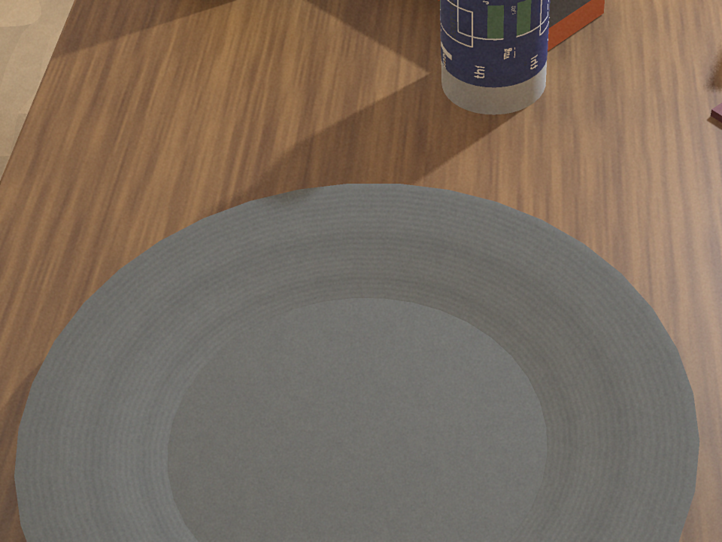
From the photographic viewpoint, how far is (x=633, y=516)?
427mm

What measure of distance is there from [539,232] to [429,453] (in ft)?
0.337

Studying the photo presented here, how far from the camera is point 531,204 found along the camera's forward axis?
550mm

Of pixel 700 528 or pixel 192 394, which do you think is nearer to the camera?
pixel 700 528

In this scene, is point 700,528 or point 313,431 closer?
point 700,528

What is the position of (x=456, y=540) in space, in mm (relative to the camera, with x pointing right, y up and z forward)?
(31, -87, 437)

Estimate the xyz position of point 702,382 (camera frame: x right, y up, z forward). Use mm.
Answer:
(121, -39, 481)

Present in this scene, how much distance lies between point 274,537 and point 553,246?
0.506 ft

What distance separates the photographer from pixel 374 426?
1.546 feet

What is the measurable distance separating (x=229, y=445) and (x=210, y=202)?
0.130 m

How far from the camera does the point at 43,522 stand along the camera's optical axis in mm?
435

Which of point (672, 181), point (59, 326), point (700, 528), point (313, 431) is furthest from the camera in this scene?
point (672, 181)

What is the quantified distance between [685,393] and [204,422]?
166 millimetres

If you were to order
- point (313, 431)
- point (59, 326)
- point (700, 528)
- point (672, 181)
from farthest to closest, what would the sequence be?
1. point (672, 181)
2. point (59, 326)
3. point (313, 431)
4. point (700, 528)

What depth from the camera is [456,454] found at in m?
0.461

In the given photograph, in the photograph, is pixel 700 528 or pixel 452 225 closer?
pixel 700 528

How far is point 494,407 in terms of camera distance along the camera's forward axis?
0.474m

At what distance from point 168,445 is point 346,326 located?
0.081 metres

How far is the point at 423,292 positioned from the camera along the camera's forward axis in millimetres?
512

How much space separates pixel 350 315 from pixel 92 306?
9.6 centimetres

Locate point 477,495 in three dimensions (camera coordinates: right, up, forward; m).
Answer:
(0.039, -0.074, 0.449)

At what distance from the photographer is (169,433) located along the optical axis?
474 millimetres

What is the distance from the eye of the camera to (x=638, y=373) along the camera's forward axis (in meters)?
0.467
